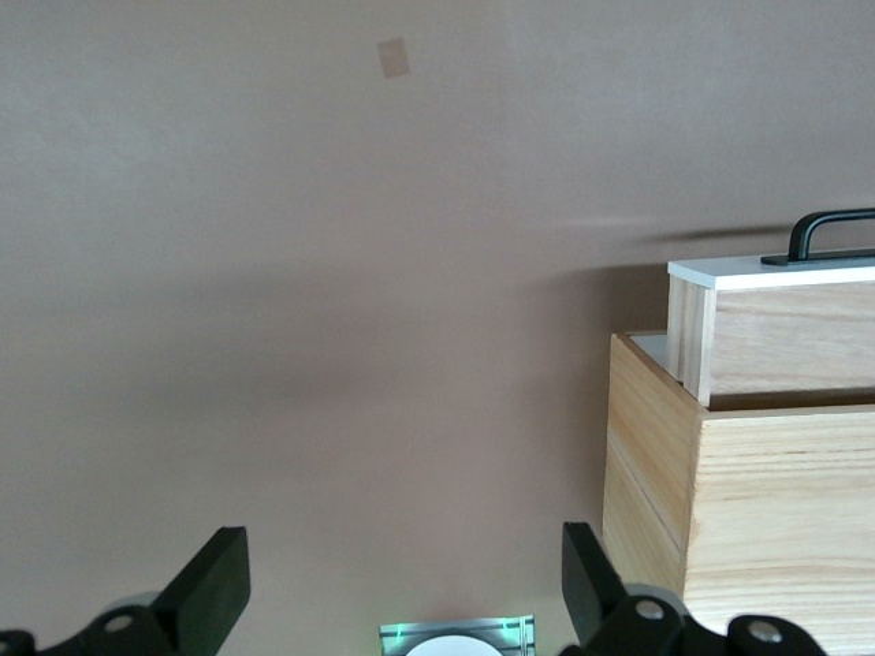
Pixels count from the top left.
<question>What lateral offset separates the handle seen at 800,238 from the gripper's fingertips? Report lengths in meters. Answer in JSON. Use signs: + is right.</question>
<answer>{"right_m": 0.265}</answer>
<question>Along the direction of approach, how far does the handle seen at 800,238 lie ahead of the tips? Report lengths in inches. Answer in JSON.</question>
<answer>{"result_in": 8.7}</answer>
